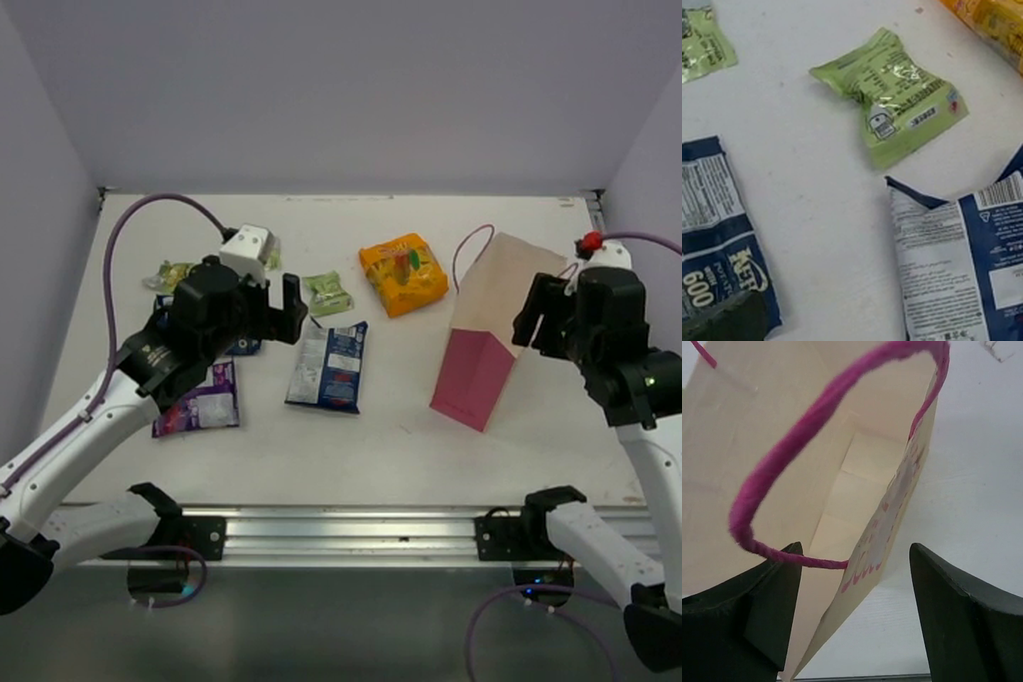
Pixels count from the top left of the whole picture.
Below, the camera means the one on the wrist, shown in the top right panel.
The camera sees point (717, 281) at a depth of 38.0 cm.
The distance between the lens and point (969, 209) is 35.6 cm.
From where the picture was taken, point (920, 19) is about 46.5 cm away.
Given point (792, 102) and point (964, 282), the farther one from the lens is point (792, 102).
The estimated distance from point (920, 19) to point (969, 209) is 18.6 cm.
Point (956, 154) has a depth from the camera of 42.2 cm.
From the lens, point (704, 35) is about 45.4 cm away.
